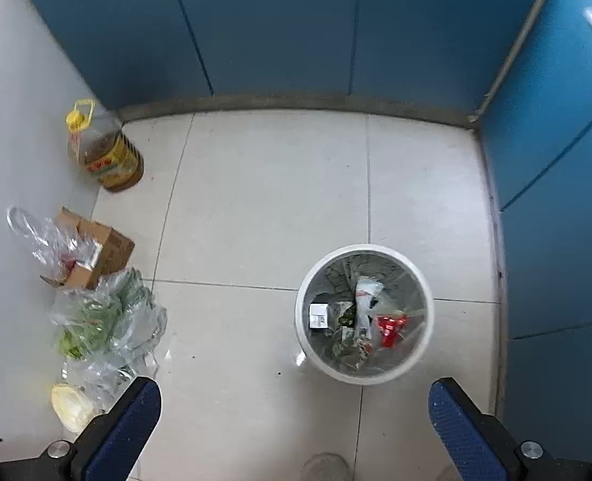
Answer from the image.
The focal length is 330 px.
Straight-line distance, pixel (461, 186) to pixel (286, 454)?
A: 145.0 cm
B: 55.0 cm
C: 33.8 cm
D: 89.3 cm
D: 89.3 cm
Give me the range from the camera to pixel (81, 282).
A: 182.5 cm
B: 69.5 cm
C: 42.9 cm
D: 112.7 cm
B: 69.5 cm
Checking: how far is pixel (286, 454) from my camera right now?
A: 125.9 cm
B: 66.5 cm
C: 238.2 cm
B: 66.5 cm
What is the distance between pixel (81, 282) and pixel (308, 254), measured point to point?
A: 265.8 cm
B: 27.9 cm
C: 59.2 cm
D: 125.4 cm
C: 59.2 cm
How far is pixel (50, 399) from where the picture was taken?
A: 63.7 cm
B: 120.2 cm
A: 63.7 cm
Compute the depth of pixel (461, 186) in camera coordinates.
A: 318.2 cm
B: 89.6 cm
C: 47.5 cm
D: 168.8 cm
B: 89.6 cm
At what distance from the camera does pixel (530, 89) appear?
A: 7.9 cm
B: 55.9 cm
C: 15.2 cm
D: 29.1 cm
B: 55.9 cm
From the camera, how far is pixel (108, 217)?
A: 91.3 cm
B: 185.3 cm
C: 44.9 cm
A: 91.3 cm
